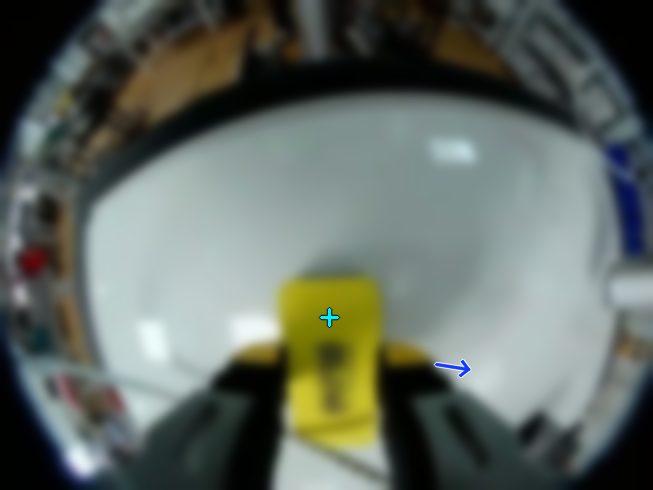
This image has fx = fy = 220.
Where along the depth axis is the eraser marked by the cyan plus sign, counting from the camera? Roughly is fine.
About 9 cm.
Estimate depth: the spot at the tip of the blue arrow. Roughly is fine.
About 12 cm.
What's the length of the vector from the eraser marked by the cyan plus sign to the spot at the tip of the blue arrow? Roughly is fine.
About 12 cm.
